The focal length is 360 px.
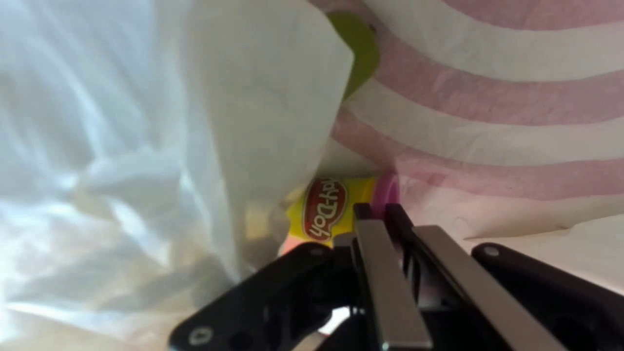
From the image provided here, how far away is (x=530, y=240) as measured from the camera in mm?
211

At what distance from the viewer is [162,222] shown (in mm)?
129

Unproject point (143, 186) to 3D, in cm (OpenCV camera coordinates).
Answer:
(-6.1, 0.3, 12.9)

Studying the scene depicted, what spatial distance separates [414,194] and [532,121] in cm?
7.1

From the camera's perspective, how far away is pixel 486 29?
0.485 ft

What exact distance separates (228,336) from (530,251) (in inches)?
7.67

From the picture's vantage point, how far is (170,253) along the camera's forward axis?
130mm

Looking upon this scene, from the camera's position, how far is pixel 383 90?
17.4cm

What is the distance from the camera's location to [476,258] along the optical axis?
0.406ft

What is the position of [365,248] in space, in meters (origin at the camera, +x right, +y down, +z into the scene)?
(0.017, 0.023, 0.118)

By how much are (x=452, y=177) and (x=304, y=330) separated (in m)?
0.126

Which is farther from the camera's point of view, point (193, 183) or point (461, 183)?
point (461, 183)

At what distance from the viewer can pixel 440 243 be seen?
4.88 inches

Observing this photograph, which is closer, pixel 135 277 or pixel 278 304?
pixel 278 304

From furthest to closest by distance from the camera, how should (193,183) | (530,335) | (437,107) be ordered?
1. (437,107)
2. (193,183)
3. (530,335)

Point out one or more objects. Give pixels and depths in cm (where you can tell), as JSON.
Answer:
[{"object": "bag", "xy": [263, 97]}, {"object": "yellow Play-Doh can", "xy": [326, 209], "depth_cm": 17.9}]

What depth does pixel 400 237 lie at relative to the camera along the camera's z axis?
0.481ft

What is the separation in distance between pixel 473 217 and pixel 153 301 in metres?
0.176
